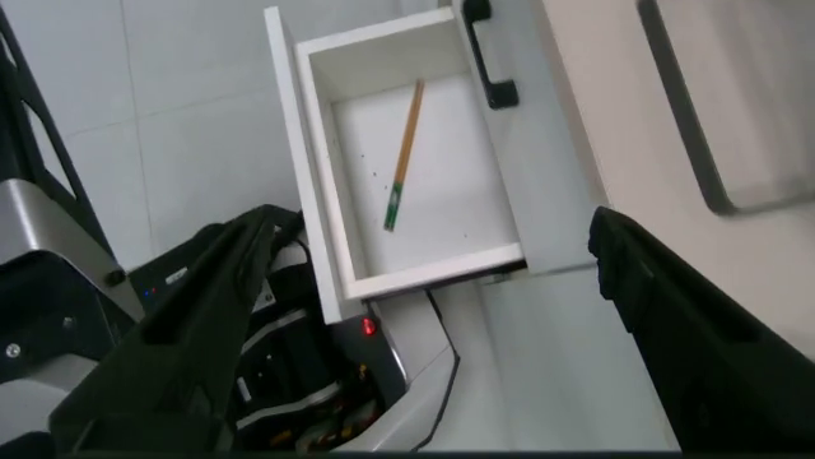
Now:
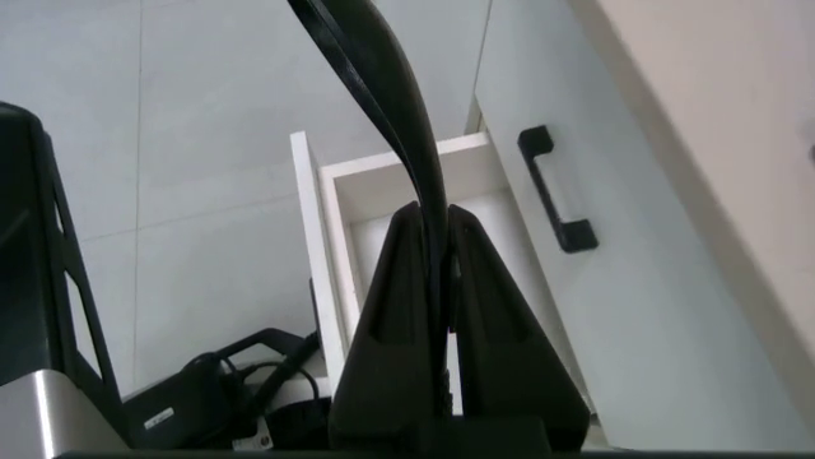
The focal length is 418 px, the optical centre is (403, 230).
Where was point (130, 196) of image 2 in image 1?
[125, 85]
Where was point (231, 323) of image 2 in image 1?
[233, 203]
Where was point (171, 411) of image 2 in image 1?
[185, 269]
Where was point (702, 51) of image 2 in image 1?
out of view
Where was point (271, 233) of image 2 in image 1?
[265, 120]
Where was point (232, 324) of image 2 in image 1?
[235, 204]
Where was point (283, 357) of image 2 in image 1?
[278, 228]
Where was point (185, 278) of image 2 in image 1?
[187, 163]
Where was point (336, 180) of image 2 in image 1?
[311, 56]
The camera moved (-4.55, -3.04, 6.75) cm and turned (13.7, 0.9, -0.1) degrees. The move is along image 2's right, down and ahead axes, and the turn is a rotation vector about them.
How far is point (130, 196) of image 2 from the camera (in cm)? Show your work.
Same point in image 1: (125, 85)
Lens distortion: small
Corrected for the turn = (125, 85) rotated by (-13.7, -0.9, 0.1) degrees = (130, 189)
Shift in y = 189 - 196 = -7 px, too small to triangulate
Estimated depth ≈ 104.6 cm
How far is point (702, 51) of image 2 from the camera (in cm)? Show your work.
Same point in image 1: out of view, so can't triangulate
Estimated depth ≈ 16.5 cm
